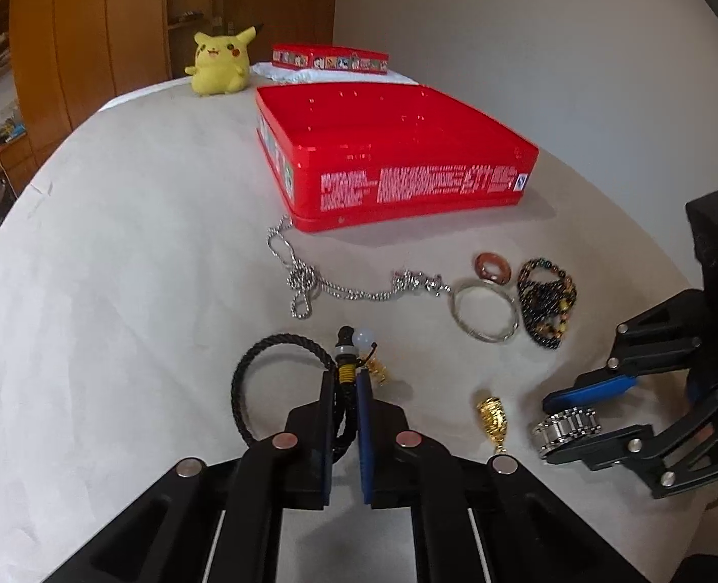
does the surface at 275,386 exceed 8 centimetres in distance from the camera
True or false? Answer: true
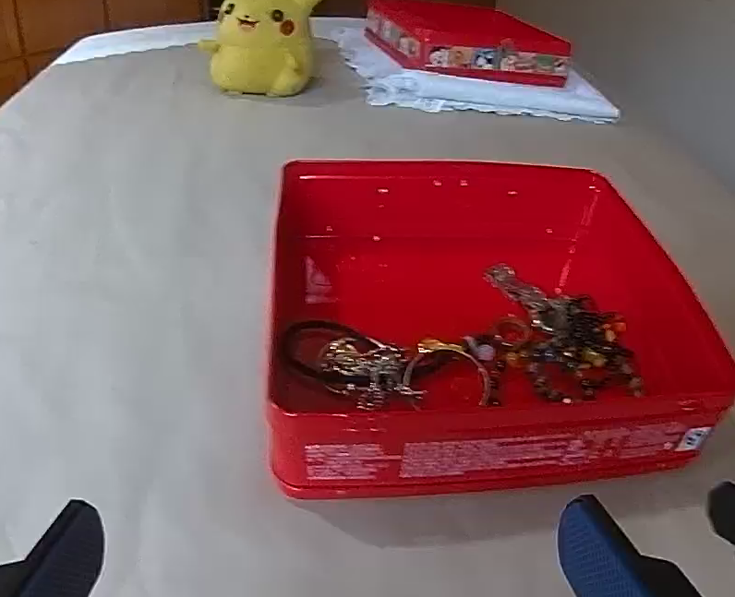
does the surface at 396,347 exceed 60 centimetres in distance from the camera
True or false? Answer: false
